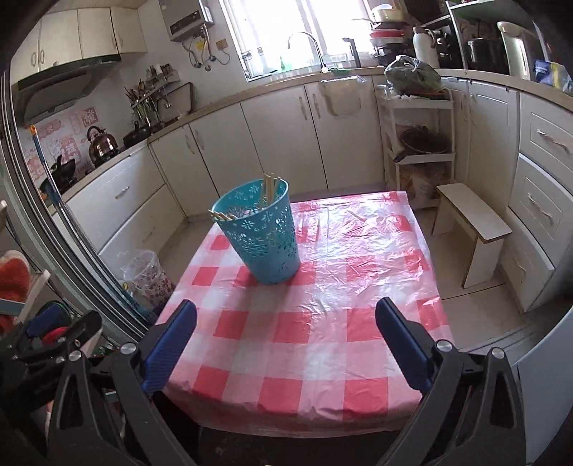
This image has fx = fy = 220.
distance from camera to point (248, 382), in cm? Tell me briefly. Somewhere near 26.2 centimeters.
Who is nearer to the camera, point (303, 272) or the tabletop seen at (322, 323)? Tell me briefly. Pretty sure it's the tabletop seen at (322, 323).
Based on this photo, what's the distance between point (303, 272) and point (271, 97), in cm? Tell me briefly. 105.5 centimeters
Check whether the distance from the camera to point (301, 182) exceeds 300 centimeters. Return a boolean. False
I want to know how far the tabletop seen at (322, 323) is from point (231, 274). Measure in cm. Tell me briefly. About 22.9 centimeters apart.
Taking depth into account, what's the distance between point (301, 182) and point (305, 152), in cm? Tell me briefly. 20.5 centimeters
